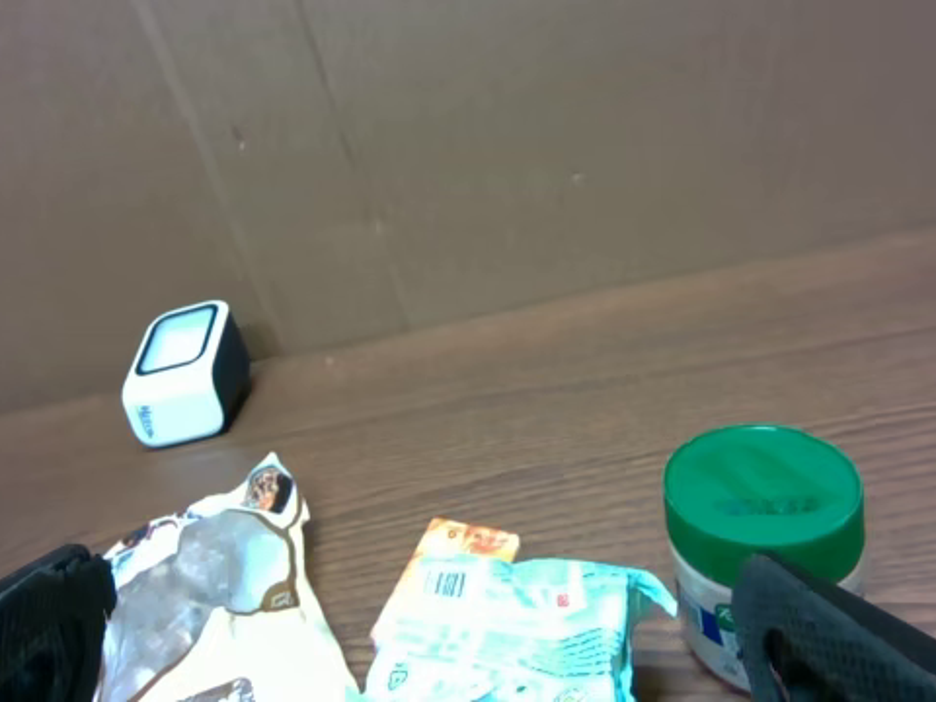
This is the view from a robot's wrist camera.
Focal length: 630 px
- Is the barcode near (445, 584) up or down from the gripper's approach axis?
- down
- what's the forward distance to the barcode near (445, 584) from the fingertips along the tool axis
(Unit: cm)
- roughly 14.0 cm
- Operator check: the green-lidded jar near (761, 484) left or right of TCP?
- right
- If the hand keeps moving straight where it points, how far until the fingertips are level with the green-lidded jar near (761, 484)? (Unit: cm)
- roughly 11.7 cm
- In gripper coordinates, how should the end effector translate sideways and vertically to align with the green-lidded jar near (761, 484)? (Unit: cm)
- 11.9 cm right, then 6.9 cm down
